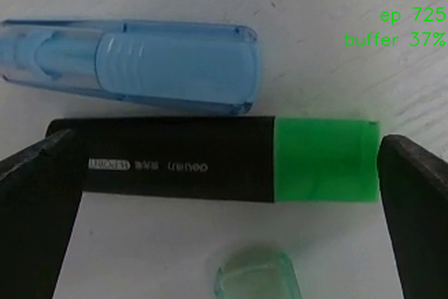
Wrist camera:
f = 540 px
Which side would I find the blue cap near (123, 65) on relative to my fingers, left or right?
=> Left, I think.
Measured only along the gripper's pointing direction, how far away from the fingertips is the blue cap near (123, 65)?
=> Approximately 2.4 cm.
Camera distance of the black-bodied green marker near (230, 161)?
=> About 16.2 cm.
